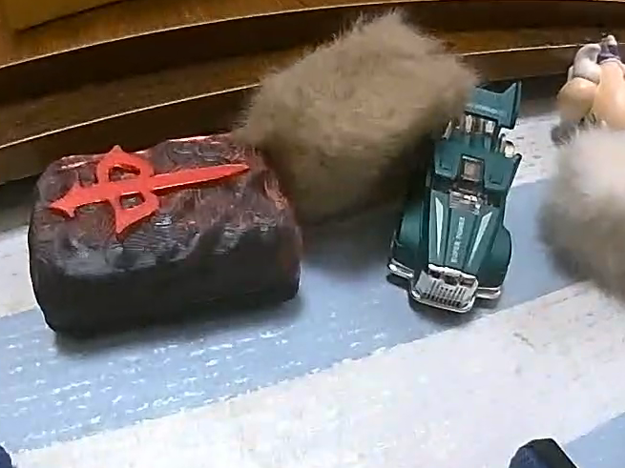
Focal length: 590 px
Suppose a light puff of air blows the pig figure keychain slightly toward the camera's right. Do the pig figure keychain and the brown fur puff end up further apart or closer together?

Further apart.

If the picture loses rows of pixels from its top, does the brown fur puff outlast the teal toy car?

No.

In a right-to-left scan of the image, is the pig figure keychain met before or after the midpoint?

Before.

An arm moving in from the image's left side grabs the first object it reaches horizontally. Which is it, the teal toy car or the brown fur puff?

The brown fur puff.

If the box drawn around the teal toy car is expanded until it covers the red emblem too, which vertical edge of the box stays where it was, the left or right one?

Right.

